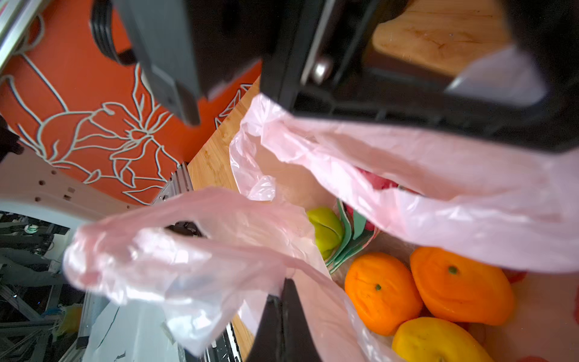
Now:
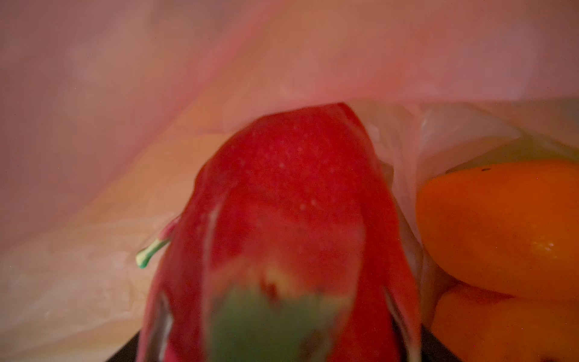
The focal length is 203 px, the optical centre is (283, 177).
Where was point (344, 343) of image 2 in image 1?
moved
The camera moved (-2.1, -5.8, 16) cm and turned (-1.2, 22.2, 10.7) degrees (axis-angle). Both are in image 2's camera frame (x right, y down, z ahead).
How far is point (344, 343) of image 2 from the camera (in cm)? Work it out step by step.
Match in image 1: it moved, so can't triangulate
Depth by eye ≈ 5.4 cm
